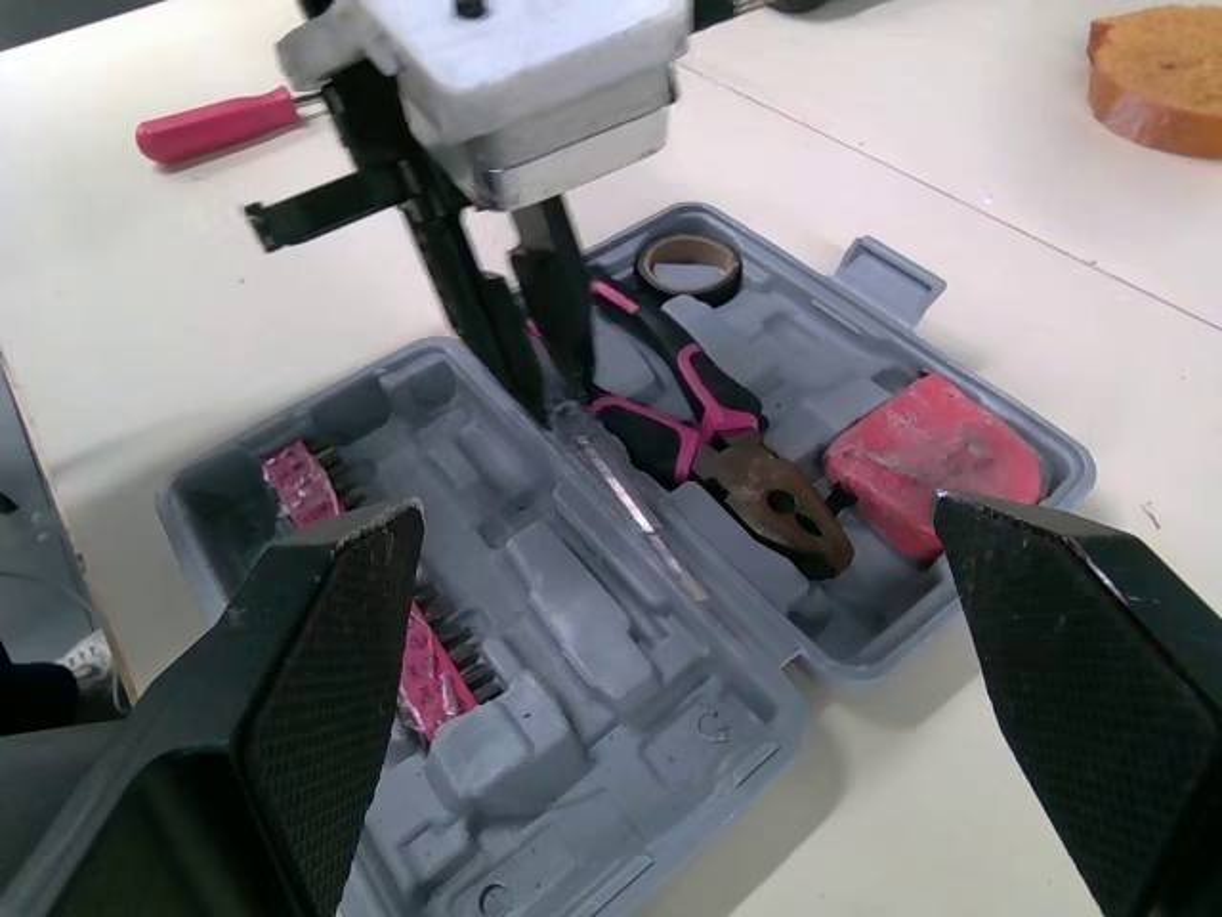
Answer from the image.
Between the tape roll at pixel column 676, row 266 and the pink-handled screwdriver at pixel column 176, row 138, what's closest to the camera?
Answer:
It looks like the tape roll is nearer.
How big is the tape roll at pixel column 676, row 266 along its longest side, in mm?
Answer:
Somewhere around 44 mm.
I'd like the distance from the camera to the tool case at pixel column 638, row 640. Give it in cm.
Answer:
It's about 21.6 cm away.
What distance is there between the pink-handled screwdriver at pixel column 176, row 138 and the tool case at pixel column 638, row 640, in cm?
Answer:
Just about 39.5 cm.
